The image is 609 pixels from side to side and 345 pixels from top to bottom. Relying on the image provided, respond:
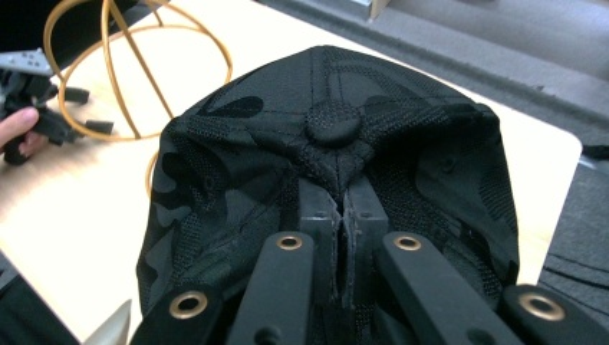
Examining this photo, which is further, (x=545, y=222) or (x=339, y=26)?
(x=339, y=26)

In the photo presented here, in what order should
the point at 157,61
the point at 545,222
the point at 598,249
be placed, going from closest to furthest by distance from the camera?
the point at 545,222, the point at 157,61, the point at 598,249

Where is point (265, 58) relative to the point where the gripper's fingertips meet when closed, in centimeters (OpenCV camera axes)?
(-8.1, -21.9, 46.8)

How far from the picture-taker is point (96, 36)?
155.1 centimetres

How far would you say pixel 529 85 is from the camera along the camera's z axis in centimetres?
131.7

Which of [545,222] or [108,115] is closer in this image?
[545,222]

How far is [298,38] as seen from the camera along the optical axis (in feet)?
1.98

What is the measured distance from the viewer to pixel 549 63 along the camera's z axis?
4.517 feet

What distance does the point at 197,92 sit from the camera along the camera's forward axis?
54.5 cm

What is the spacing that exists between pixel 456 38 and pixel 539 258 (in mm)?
1425

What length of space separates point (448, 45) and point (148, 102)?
1.42m

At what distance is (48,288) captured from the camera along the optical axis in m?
0.38

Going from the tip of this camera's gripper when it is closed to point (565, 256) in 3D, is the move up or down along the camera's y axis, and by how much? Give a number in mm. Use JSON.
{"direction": "down", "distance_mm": 260}

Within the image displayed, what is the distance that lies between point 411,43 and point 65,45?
5.391 ft

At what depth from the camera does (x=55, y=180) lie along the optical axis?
18.17 inches

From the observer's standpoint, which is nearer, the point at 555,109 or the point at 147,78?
the point at 147,78

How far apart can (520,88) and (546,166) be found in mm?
1107

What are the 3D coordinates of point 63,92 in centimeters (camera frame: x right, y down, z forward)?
(-38.2, -12.7, 49.3)

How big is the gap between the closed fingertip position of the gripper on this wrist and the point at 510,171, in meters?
0.43

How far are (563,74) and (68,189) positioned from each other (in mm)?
1777

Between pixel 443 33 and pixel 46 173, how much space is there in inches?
64.69

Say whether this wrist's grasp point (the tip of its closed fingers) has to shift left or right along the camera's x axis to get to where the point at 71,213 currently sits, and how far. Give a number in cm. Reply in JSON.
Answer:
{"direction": "left", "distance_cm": 33.3}

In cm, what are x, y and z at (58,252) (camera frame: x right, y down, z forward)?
(-32.1, 10.4, 40.4)

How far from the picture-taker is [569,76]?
1.33 metres

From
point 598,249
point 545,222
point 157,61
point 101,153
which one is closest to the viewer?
point 545,222

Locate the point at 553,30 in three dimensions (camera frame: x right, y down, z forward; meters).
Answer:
(1.201, -0.680, 1.491)

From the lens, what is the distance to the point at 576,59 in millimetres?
1382
